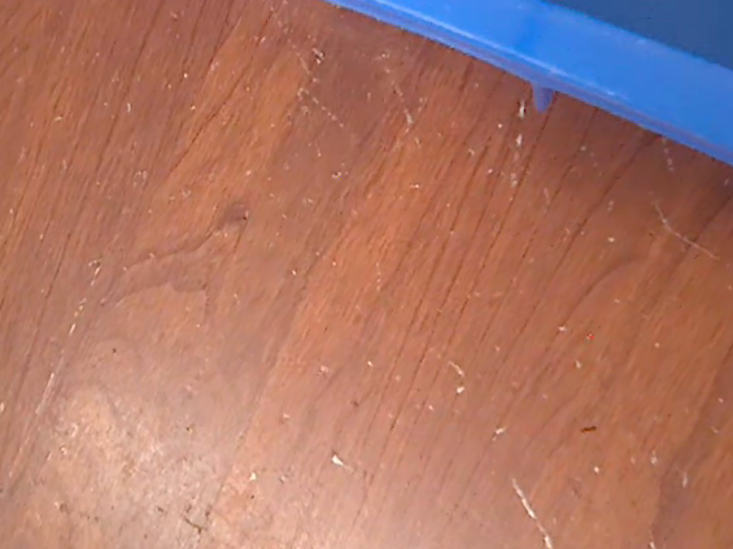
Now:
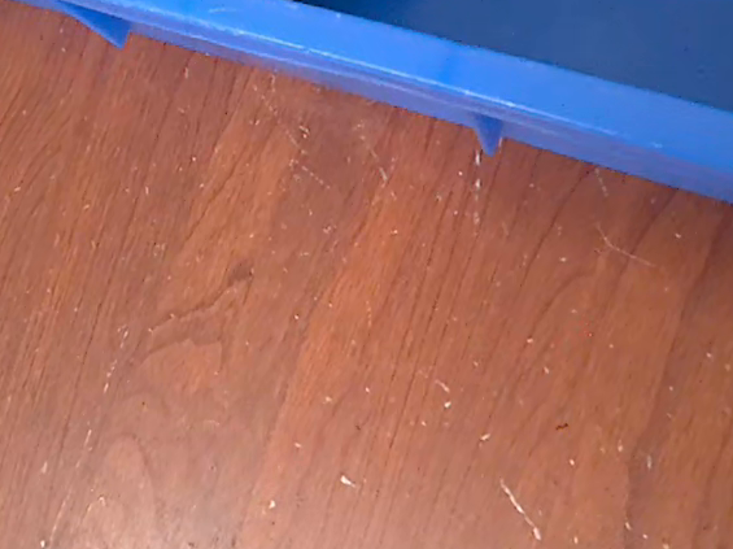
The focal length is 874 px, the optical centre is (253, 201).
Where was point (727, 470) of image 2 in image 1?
out of view
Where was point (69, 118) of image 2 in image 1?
[41, 11]
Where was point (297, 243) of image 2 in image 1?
[301, 187]
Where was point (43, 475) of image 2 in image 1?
out of view
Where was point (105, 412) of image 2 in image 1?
[71, 354]
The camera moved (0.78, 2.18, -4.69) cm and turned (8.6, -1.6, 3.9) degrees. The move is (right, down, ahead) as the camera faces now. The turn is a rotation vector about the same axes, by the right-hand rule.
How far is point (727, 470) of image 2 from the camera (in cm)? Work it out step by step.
In image 1: out of view, so can't triangulate
Depth: about 25.8 cm
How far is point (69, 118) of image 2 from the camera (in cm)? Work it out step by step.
In image 1: (41, 11)
Lens distortion: small, but non-square pixels can throw off triangulation
Depth: about 36.9 cm
